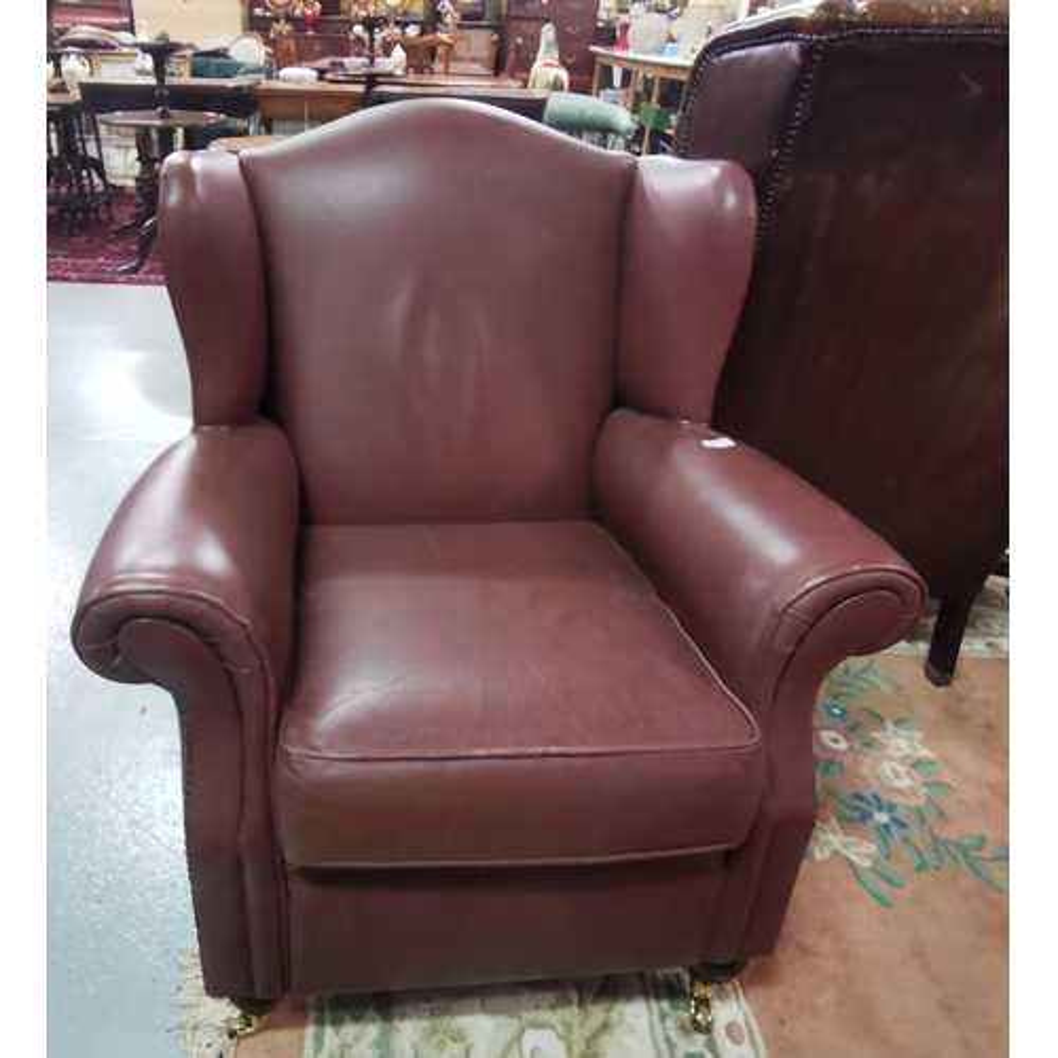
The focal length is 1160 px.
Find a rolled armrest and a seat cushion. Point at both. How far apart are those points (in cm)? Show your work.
Rolled armrest: at (748, 553), depth ≈ 132.1 cm
Seat cushion: at (500, 707), depth ≈ 123.8 cm
Difference in the image plane ≈ 32.3 cm
Depth difference = 132.1 - 123.8 = 8.3 cm
Total distance = √(difference in the image plane² + depth difference²) = √(32.3² + 8.3²) = 33.3 cm
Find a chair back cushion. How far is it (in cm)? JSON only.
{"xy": [441, 312], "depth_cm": 162.1}
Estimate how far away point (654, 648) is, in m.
1.359
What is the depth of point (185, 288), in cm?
144.0
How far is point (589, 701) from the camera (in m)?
1.260
